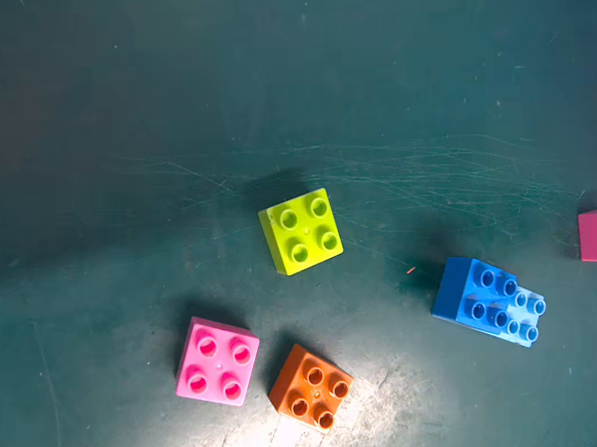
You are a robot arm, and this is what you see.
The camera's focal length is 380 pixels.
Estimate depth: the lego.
roughly 17.9 cm

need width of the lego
roughly 3.5 cm

